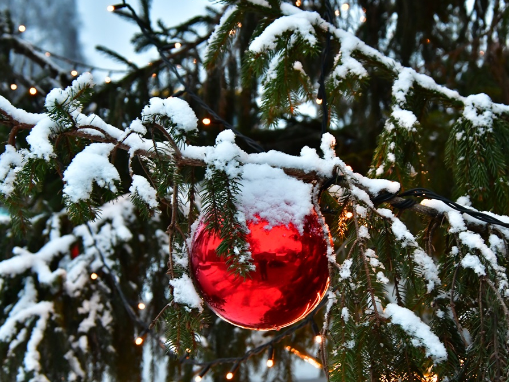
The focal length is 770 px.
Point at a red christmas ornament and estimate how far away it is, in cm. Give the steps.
Location: (270, 279)
Opposite edges: (198, 286), (327, 265)
Size in pixels = √((327 − 198)² + (286 − 265)²) = 131 px
Physical size ≈ 14.2 cm
Distance from the camera = focal length × physical size ÷ size in pixels = 770 × 14.2 ÷ 131 = 83.5 cm
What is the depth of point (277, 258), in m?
0.814
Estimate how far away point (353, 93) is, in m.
1.082
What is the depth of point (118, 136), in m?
0.814
